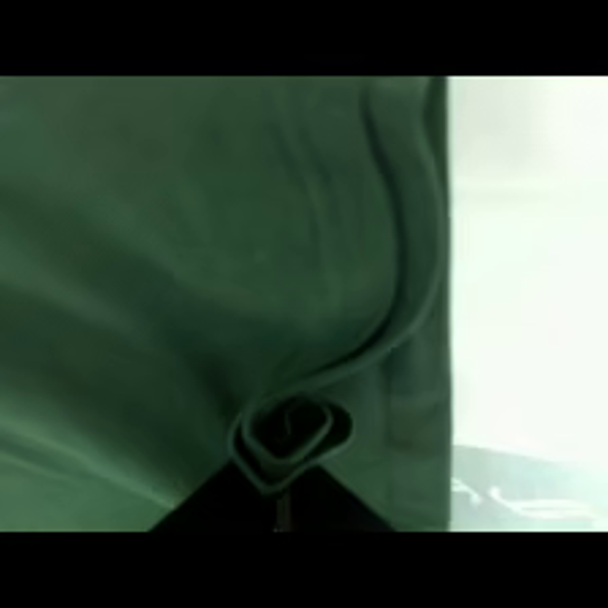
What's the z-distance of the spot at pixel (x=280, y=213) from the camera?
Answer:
approximately 16.8 cm
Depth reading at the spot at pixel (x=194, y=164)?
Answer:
approximately 16.4 cm
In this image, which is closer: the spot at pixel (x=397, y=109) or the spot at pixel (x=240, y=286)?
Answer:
the spot at pixel (x=397, y=109)
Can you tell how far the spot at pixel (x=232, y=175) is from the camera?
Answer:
approximately 16.5 cm
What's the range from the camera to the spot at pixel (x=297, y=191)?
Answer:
approximately 16.4 cm
